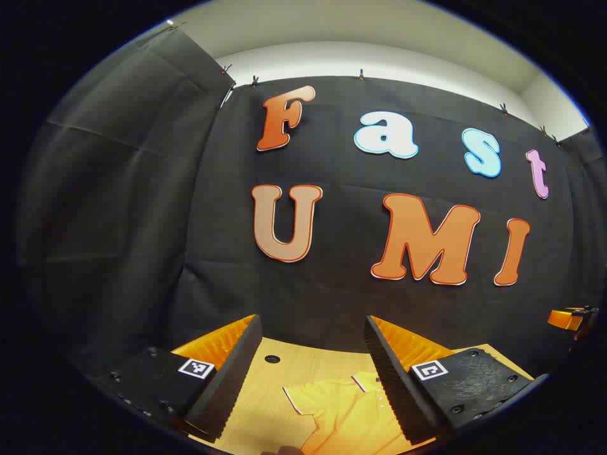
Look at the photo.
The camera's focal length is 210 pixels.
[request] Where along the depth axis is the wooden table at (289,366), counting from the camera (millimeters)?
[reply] 552
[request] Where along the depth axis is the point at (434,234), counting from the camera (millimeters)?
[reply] 570
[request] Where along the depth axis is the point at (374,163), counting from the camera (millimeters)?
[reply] 653
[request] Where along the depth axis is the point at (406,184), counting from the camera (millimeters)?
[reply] 613
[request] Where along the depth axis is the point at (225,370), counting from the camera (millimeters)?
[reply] 69
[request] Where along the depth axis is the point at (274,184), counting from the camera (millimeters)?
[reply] 768
